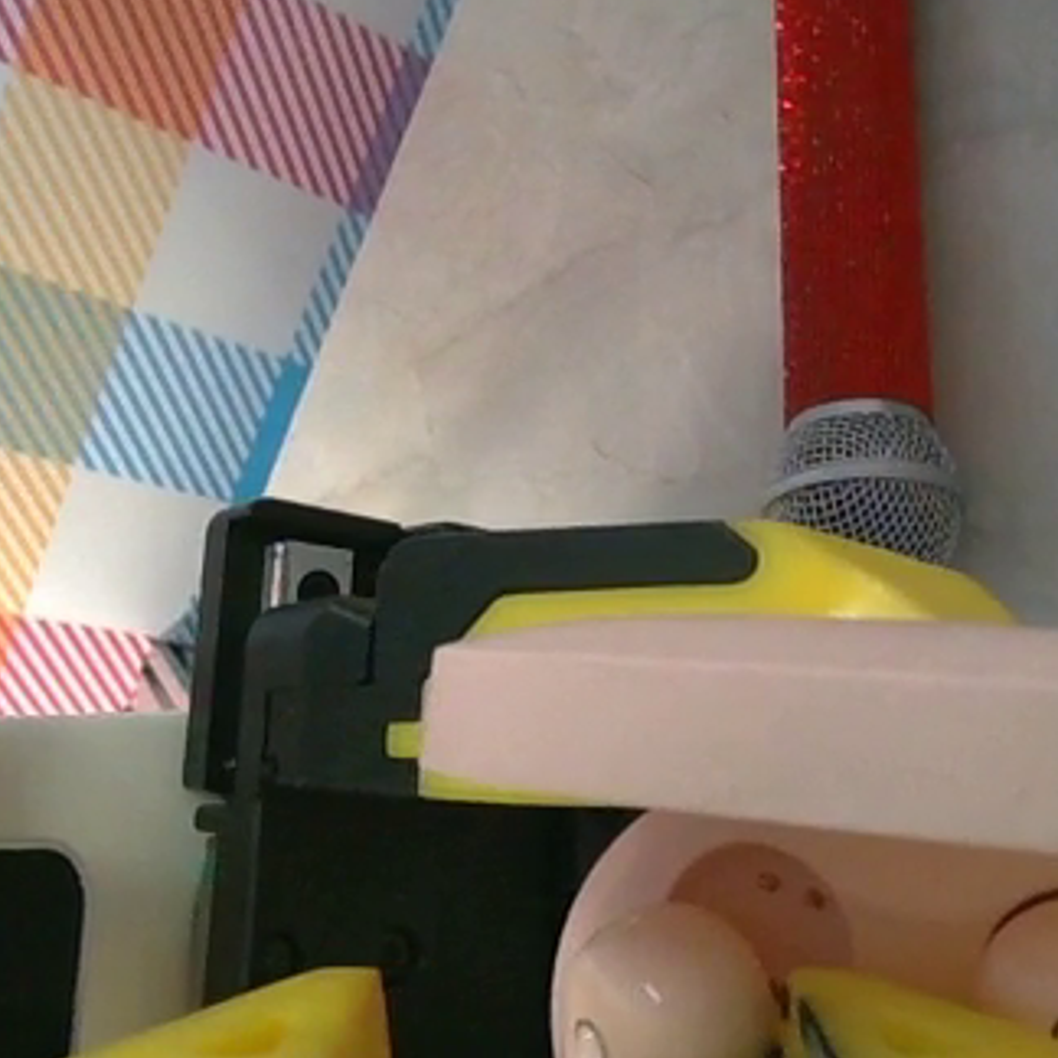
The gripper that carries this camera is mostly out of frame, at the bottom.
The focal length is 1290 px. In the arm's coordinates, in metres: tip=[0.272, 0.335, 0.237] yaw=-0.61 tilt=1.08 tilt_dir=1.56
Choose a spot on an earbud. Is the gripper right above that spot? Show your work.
Earbud: at (664, 997)
Where the gripper would land: (631, 1036)
Error right in the image: about 0.003 m
Error up in the image: about 0.003 m
Image right, in the arm's axes = (cos(yaw), sin(yaw)) = (cos(-0.61), sin(-0.61)) = (0.820, -0.573)
Image up, in the arm's axes = (-sin(yaw), cos(yaw)) = (0.573, 0.820)
Move = error right * image right + error up * image up = 0.003 * (0.820, -0.573) + 0.003 * (0.573, 0.820) = (0.004, 0.001) m
Target = tip + move = (0.272, 0.335) + (0.004, 0.001) = (0.276, 0.336) m
Distance to move = sqrt(0.004^2 + 0.001^2) = 0.004 m
Lined up (within 0.02 m)? 0.004 < 0.02, so yes
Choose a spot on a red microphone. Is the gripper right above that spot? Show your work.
Red microphone: at (866, 475)
Where the gripper would land: (631, 1036)
Error right in the image: about -0.086 m (measured in the arm's xy plane; from this camera angle, the point appears right of the landing spot)
Error up in the image: about 0.127 m
Image right, in the arm's axes = (cos(yaw), sin(yaw)) = (cos(-0.61), sin(-0.61)) = (0.820, -0.573)
Image up, in the arm's axes = (-sin(yaw), cos(yaw)) = (0.573, 0.820)
Move = error right * image right + error up * image up = -0.086 * (0.820, -0.573) + 0.127 * (0.573, 0.820) = (0.002, 0.153) m
Target = tip + move = (0.272, 0.335) + (0.002, 0.153) = (0.274, 0.488) m
Distance to move = sqrt(0.002^2 + 0.153^2) = 0.153 m
Lined up (within 0.02 m)? 0.153 >= 0.02, so no
